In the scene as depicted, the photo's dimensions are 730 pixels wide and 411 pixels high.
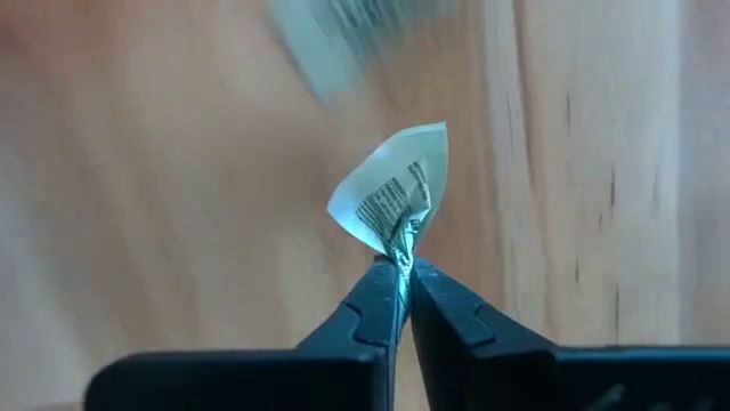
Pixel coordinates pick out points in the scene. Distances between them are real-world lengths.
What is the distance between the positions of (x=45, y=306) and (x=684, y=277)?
23.8cm

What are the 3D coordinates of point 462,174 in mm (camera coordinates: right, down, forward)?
(31, -11, 125)

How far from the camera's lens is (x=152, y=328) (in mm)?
142

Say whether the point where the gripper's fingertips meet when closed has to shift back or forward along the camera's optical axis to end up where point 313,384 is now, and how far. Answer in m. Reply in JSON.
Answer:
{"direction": "back", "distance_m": 0.073}

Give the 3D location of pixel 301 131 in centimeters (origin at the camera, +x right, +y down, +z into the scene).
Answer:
(-2.3, -2.5, 12.4)

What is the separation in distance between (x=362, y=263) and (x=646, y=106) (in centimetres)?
10.6

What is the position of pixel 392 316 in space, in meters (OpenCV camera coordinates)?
(0.004, 0.021, 0.071)

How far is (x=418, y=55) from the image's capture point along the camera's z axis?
0.117 meters

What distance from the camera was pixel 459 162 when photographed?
0.124 m

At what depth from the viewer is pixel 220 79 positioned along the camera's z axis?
12.1cm

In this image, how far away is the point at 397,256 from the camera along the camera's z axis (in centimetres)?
10.6

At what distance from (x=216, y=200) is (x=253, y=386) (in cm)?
10.5

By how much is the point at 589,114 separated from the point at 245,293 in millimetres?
134

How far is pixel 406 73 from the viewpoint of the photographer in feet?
0.389

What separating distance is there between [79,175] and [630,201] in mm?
192

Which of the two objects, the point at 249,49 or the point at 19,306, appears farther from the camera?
the point at 19,306

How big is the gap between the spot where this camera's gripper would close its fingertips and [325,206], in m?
0.038

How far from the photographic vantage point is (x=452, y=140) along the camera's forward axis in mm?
122

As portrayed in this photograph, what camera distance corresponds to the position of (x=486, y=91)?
11.9 cm

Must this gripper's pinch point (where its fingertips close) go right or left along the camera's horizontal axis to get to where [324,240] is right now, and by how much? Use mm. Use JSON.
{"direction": "left", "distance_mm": 27}

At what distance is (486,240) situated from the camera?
13.0cm

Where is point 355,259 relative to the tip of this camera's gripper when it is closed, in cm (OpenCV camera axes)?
(-1.6, 0.0, 2.4)

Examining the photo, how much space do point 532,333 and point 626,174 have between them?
0.290ft
